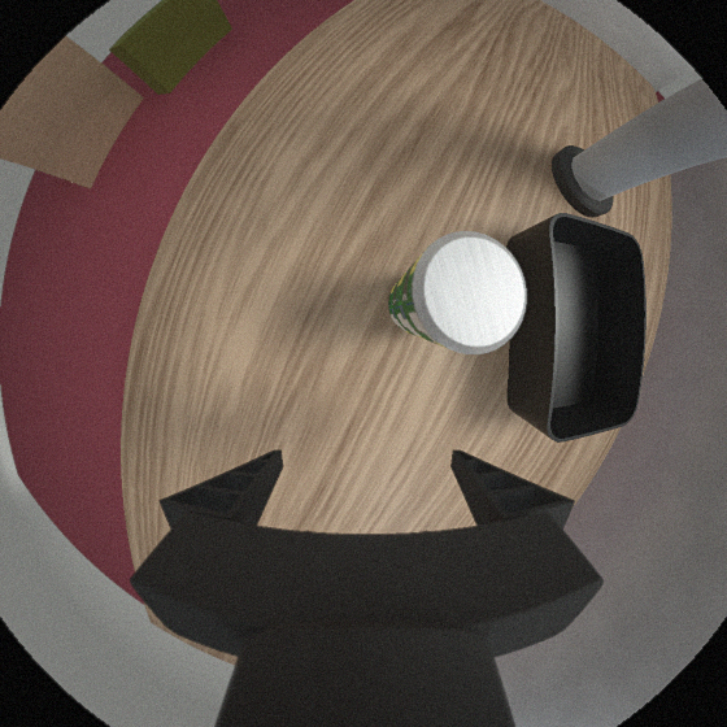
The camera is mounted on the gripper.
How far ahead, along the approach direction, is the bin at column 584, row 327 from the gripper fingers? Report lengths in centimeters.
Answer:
10.9 cm
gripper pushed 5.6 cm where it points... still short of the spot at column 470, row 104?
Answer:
yep
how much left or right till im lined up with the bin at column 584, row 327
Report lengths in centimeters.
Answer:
right 23.7 cm
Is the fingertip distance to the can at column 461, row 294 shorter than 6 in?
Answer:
yep
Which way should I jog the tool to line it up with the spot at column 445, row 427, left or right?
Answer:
right
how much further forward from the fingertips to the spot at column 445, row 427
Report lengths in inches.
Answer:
4.4 in
